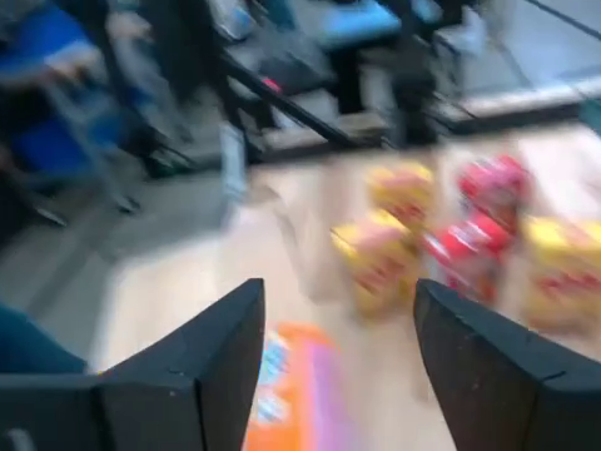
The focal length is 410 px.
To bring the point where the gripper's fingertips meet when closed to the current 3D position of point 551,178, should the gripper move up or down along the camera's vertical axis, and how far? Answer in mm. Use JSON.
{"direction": "up", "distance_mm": 94}

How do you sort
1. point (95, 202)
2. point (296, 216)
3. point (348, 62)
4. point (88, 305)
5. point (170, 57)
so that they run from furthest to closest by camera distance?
point (170, 57)
point (95, 202)
point (88, 305)
point (348, 62)
point (296, 216)

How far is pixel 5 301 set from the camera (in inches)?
91.78

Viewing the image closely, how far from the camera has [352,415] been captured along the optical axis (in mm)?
409

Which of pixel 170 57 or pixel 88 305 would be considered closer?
pixel 88 305

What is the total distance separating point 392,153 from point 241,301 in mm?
777

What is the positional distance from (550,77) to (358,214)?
2.969 meters

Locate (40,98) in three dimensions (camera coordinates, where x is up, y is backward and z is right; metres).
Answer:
(0.836, -2.660, -1.708)

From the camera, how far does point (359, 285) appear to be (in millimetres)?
460

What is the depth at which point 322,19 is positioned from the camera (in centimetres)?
125.8

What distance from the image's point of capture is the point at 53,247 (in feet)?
8.933

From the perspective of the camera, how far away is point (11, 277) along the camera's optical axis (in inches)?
99.23

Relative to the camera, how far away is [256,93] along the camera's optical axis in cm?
81.4

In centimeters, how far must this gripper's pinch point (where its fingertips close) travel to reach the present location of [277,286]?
26.9

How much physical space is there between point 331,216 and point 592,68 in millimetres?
3128

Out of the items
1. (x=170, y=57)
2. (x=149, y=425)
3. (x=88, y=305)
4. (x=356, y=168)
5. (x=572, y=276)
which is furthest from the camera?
(x=170, y=57)

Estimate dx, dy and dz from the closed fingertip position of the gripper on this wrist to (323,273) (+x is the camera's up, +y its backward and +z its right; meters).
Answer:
(-0.050, -0.477, 0.022)

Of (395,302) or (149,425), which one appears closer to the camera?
(149,425)

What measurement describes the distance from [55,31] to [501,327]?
2862 millimetres

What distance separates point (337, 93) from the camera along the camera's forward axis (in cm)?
120.1

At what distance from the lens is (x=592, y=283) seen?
37.9cm

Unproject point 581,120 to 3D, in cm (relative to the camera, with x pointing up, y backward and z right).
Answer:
(19.4, -74.5, 52.3)

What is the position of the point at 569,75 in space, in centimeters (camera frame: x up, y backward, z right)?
(105.8, -283.5, 189.9)

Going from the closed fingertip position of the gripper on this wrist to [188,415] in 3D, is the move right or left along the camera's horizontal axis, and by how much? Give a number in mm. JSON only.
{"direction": "left", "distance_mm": 26}

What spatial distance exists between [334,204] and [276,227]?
0.289 metres

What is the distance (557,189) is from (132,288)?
0.611 m

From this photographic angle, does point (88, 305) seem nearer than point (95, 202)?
Yes
